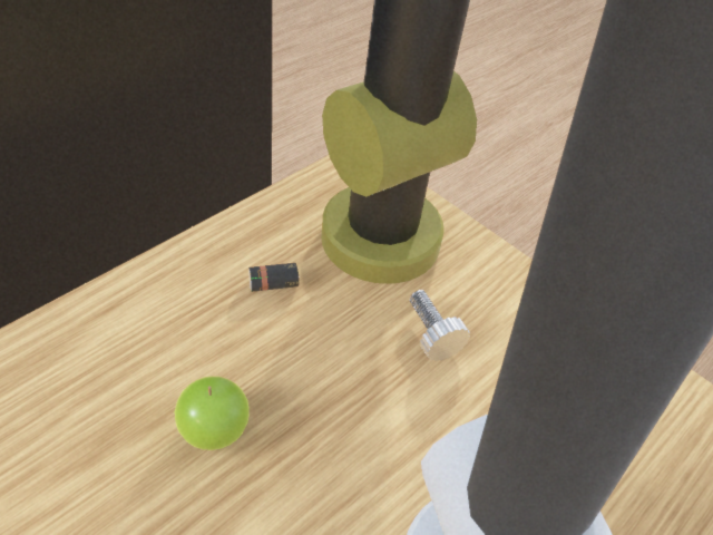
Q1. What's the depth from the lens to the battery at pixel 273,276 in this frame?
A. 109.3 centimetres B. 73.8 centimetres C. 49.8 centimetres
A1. B

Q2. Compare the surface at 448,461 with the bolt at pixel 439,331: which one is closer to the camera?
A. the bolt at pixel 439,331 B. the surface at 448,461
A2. B

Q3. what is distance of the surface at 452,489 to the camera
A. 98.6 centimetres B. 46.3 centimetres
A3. B

